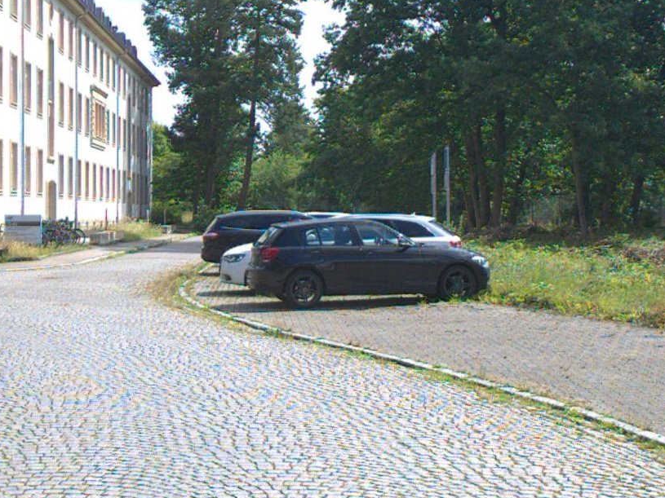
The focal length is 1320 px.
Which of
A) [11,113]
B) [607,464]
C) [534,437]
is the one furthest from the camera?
[11,113]

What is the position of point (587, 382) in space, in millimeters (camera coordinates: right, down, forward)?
(2430, 1219, 12865)

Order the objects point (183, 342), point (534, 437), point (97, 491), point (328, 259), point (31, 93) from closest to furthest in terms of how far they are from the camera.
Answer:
point (97, 491), point (534, 437), point (183, 342), point (328, 259), point (31, 93)

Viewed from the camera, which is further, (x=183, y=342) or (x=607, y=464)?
(x=183, y=342)

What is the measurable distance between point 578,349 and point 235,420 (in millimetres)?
6953

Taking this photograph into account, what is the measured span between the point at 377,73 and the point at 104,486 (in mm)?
60781

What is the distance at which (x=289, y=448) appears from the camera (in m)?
8.64

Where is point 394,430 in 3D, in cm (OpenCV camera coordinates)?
(44, 123, 942)

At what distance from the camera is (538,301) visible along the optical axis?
2211 centimetres

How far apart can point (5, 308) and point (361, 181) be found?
51047mm

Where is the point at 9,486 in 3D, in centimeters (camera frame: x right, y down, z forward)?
(-184, 129, 740)

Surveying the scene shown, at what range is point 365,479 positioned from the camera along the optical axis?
770 centimetres

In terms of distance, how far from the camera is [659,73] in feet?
225

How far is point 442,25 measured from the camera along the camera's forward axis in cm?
6877

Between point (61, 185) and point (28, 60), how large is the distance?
10530mm

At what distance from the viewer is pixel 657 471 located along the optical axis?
8.32 m

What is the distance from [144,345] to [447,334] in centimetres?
442

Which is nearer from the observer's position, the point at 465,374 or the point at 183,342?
the point at 465,374

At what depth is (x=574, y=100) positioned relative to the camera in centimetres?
5890

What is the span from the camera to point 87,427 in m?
9.40

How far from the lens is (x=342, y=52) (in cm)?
7328

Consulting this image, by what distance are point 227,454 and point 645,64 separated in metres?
58.5

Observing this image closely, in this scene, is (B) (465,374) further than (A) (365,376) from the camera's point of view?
Yes
